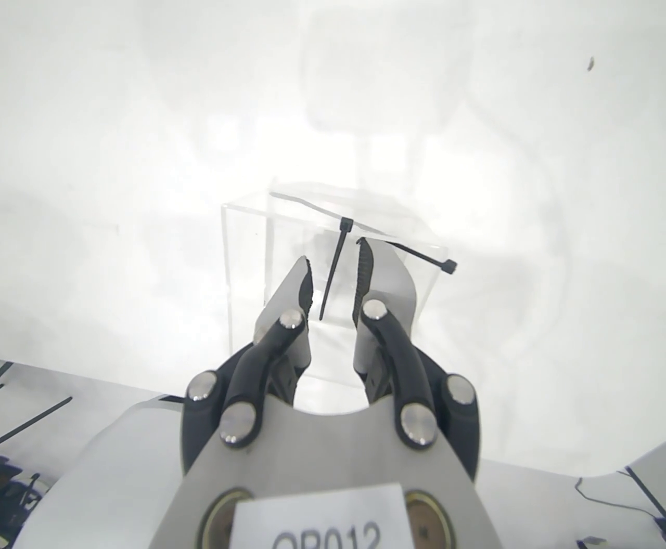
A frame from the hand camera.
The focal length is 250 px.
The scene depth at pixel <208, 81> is 106 mm.
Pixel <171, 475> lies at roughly 345 mm from the camera.
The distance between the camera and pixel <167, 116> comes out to 115 mm.
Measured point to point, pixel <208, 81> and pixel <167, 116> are 29 mm apart.
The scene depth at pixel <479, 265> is 131 mm.
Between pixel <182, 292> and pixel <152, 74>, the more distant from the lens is pixel <182, 292>.
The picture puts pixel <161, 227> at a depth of 145 mm.
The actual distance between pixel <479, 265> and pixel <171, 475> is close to 506 mm.
